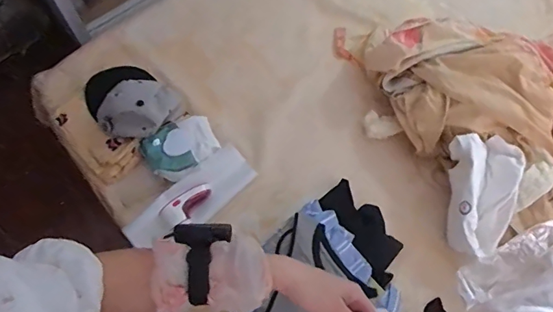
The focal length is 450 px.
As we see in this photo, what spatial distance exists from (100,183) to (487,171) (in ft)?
2.995

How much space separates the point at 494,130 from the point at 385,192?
289 mm

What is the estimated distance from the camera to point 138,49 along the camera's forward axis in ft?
4.145

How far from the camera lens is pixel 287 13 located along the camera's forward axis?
1.337 meters

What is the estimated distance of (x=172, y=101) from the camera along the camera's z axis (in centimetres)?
110.8

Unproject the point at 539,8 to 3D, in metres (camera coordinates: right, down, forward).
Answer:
(0.809, -0.455, 1.373)

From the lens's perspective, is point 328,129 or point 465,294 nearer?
point 465,294

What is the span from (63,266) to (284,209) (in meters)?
0.668

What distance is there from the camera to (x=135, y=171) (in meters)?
1.088

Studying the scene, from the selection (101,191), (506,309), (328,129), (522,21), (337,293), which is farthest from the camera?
(522,21)

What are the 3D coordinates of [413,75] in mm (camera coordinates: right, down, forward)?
(336, -198, 1094)

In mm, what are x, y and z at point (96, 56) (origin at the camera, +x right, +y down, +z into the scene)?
(-496, -272, 1226)

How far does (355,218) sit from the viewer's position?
1.041 meters

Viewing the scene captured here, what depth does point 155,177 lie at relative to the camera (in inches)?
42.50

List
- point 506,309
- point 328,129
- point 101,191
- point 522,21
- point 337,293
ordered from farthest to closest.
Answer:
point 522,21 > point 328,129 > point 101,191 > point 506,309 > point 337,293

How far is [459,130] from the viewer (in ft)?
3.364

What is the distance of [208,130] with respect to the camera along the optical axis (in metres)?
1.129

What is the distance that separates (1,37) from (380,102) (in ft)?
4.608

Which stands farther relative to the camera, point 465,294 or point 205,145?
point 205,145

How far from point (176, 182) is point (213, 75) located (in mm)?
386

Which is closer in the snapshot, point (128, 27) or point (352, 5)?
point (128, 27)

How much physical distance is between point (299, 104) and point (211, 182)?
0.361 m

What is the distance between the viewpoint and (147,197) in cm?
109.5
